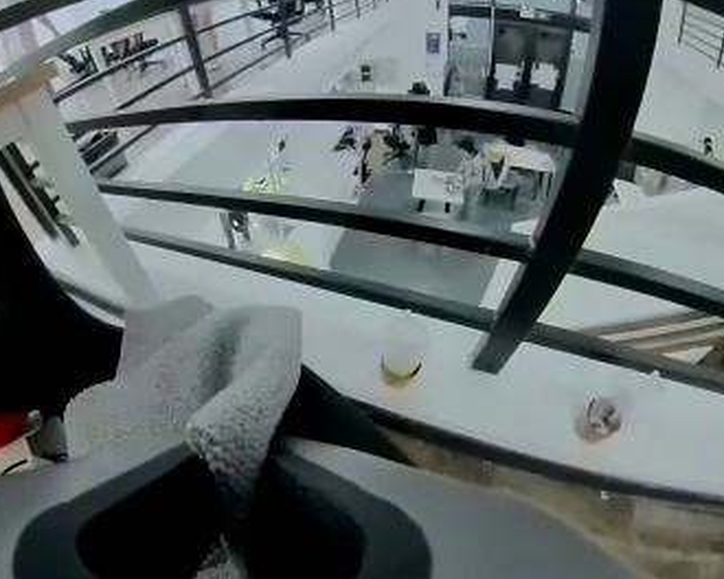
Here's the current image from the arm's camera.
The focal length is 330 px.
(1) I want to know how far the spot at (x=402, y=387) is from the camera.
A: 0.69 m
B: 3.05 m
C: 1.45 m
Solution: A: 0.69 m
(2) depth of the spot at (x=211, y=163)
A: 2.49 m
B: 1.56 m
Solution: B: 1.56 m
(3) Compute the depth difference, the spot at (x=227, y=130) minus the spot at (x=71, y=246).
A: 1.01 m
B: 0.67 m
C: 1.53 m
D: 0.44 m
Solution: B: 0.67 m
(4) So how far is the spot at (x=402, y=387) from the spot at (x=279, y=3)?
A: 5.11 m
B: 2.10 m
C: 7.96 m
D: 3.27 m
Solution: D: 3.27 m
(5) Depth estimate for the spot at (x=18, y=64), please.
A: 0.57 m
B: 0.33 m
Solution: B: 0.33 m
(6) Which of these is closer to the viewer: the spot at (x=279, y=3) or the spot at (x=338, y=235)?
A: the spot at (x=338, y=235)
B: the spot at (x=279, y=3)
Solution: B: the spot at (x=279, y=3)
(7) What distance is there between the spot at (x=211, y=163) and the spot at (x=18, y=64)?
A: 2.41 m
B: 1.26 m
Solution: B: 1.26 m
